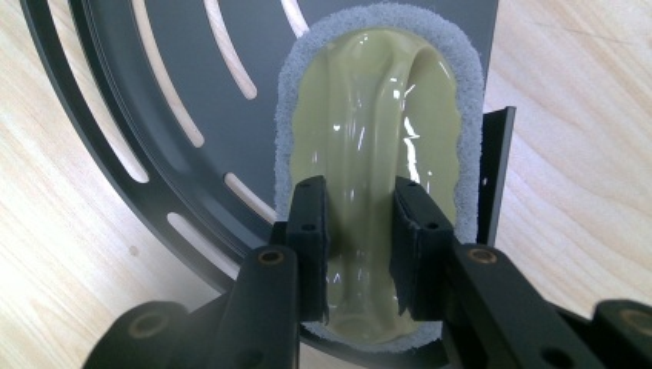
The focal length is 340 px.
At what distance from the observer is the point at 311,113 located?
0.119 metres

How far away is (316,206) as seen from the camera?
86mm

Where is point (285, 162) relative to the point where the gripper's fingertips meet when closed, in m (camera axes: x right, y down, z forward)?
(-0.025, -0.016, 0.025)

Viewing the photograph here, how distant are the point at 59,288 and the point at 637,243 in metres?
0.334

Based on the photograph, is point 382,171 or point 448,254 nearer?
point 448,254

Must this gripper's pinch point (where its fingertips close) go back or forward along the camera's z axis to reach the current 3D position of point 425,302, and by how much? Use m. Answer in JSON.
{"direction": "back", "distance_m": 0.032}

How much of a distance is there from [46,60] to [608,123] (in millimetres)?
265

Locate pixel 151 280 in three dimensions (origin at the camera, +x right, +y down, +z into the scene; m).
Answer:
(-0.107, 0.059, 0.204)

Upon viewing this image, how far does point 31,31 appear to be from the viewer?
148 millimetres

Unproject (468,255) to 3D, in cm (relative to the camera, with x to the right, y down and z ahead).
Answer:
(3.0, 1.5, 7.1)

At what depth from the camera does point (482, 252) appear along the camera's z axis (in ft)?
0.236

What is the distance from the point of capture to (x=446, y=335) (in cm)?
7.6

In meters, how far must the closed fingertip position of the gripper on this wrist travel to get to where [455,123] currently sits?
0.048

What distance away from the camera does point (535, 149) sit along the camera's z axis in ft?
0.555

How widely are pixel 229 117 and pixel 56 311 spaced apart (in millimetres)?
173

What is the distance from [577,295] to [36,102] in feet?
1.067

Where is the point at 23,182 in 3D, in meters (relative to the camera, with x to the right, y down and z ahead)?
(-0.187, -0.001, 0.205)

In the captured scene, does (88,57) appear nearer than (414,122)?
No

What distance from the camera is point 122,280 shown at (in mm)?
207

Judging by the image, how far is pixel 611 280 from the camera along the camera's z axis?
17.3 centimetres

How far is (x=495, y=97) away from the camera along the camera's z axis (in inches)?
6.59

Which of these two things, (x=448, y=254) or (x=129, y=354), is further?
(x=448, y=254)

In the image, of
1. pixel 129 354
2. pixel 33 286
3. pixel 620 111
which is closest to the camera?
pixel 129 354

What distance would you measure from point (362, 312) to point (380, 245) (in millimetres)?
23

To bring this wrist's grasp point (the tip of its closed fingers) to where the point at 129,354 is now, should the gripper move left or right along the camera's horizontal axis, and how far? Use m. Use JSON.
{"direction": "left", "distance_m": 0.039}

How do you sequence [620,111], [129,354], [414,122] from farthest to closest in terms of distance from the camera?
1. [620,111]
2. [414,122]
3. [129,354]

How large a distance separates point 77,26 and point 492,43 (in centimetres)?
21.4
